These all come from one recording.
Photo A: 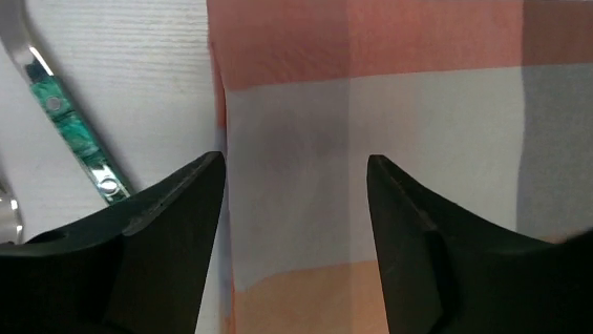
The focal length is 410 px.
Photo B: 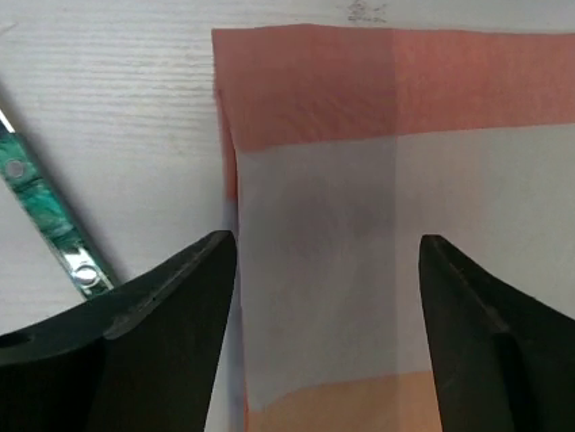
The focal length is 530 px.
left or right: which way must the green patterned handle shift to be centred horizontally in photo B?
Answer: right
